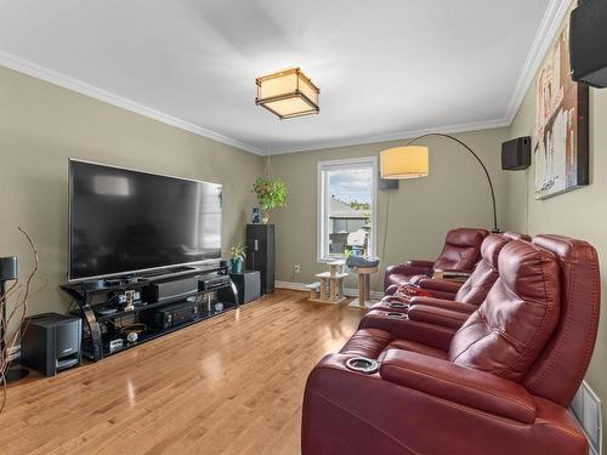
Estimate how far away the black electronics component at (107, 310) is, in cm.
286.1
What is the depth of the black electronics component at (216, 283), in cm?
392.4
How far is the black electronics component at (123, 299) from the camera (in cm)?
303.5
